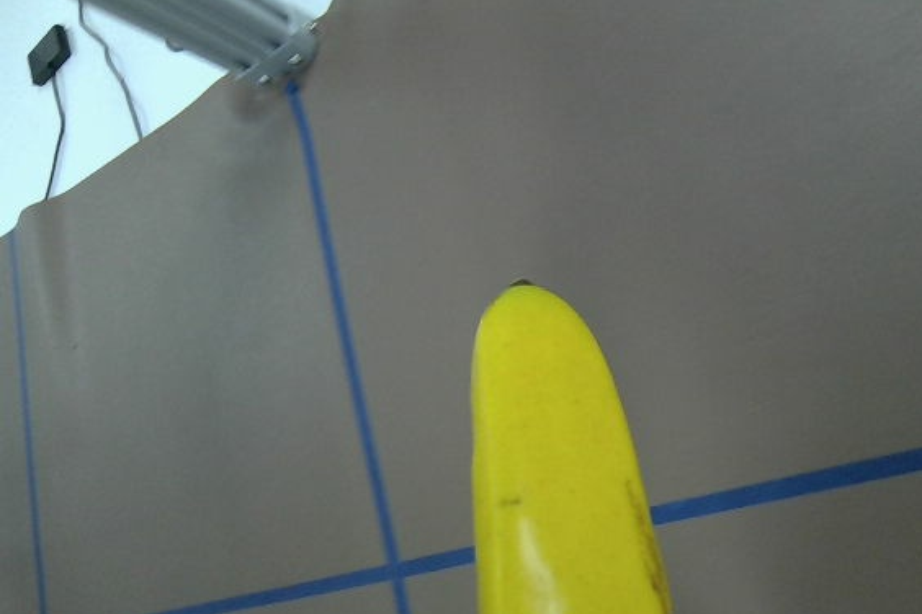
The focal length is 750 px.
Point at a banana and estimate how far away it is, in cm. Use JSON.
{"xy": [576, 606], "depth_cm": 11.6}
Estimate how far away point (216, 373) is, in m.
0.576
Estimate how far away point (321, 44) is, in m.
0.548
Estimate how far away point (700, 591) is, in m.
0.376
